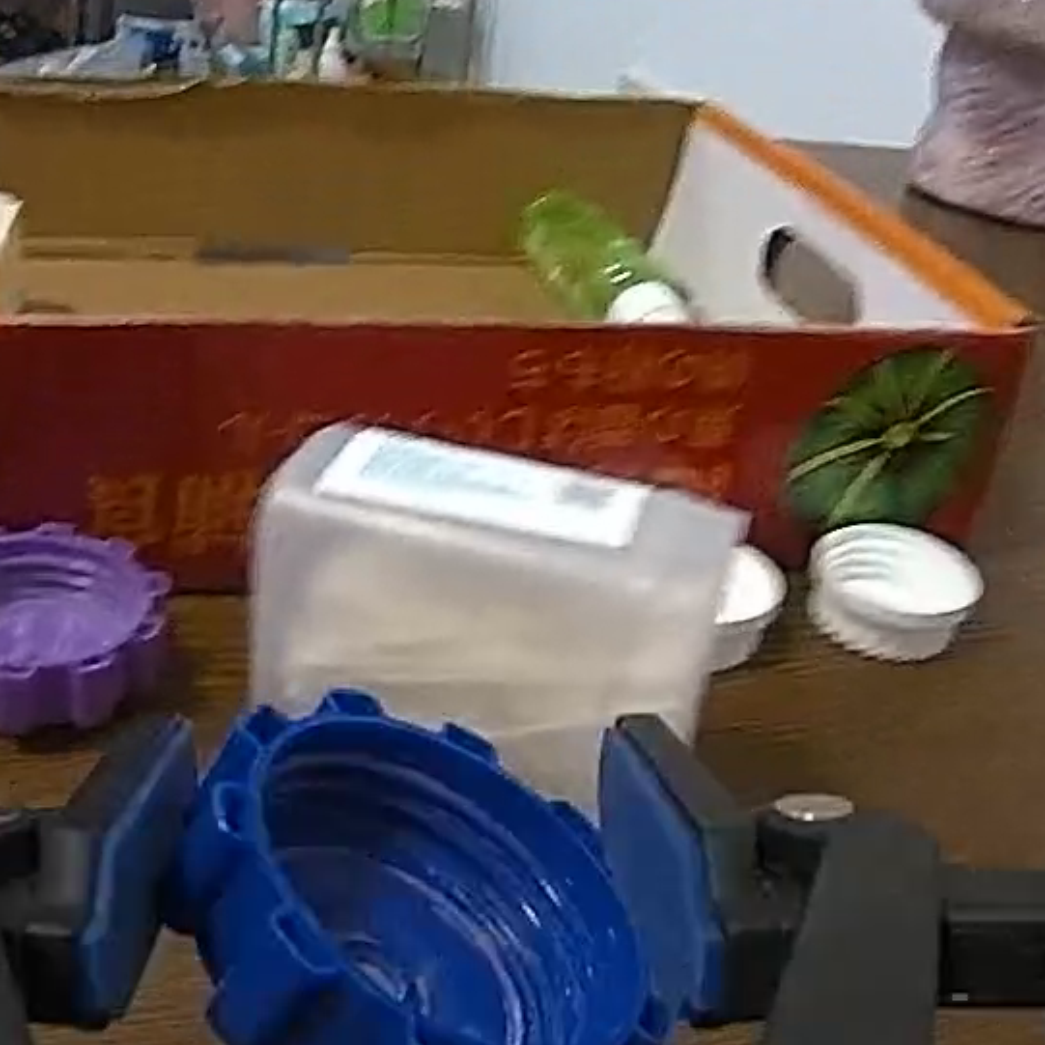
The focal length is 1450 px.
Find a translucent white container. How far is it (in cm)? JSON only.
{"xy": [491, 605], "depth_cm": 24.6}
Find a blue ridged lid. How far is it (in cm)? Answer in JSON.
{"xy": [423, 933], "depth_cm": 14.4}
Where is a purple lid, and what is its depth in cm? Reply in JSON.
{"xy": [37, 624], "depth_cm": 29.1}
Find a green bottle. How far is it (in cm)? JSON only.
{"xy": [597, 257], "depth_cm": 49.9}
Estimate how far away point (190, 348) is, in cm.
29.9
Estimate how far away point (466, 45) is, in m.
2.225
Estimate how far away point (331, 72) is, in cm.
215.8
